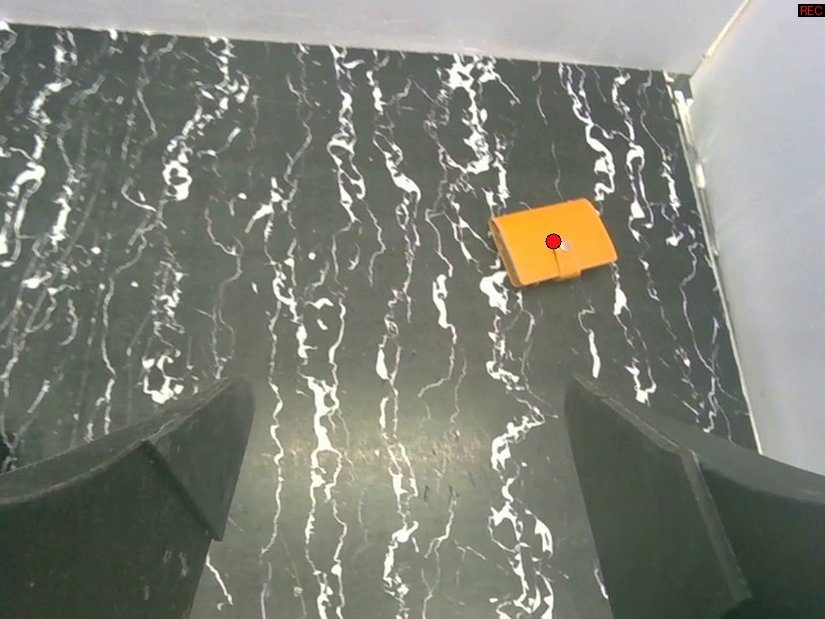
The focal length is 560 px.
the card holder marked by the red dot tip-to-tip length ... 0.111 metres
